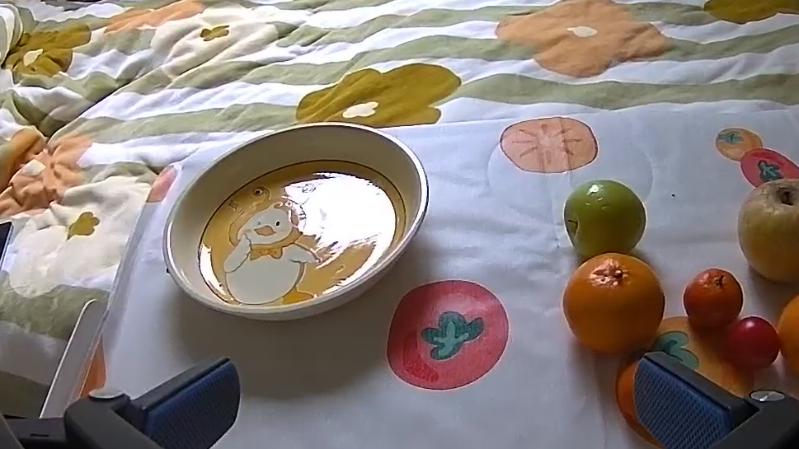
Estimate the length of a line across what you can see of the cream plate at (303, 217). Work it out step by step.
Real span ≈ 19.6 cm
Opposite edges: (167, 264), (427, 181)
Span in pixels = √((427 - 167)² + (264 - 181)²) = 273 px
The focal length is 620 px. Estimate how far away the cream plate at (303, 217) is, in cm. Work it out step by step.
Depth = focal length × real span / span in pixels = 620 × 19.6 / 273 = 44.5 cm
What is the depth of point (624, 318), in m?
0.334
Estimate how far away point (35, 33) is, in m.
1.197
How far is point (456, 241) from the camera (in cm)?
43.9
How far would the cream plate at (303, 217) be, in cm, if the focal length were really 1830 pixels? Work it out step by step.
Depth = focal length × real span / span in pixels = 1830 × 19.6 / 273 = 131.4 cm
